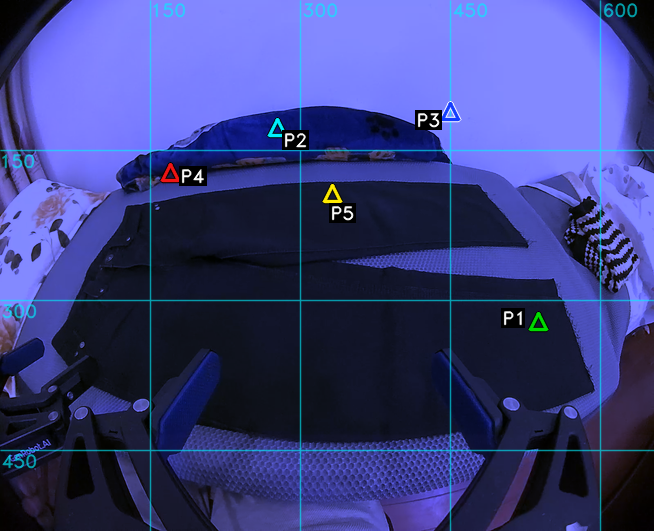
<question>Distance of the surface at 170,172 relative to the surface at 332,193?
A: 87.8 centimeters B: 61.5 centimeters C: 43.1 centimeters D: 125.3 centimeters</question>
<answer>C</answer>
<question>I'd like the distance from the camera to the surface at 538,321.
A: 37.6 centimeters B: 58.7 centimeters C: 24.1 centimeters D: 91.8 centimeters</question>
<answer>C</answer>
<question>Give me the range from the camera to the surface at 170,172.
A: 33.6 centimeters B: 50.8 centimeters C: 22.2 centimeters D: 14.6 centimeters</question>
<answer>B</answer>
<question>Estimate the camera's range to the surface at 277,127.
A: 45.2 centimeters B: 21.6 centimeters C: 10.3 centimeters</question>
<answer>A</answer>
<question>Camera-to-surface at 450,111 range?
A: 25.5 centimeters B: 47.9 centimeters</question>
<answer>B</answer>
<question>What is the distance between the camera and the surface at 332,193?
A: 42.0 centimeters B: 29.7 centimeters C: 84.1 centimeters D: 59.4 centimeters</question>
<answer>A</answer>
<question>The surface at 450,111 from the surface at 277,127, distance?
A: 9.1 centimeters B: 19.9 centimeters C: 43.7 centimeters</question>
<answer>C</answer>
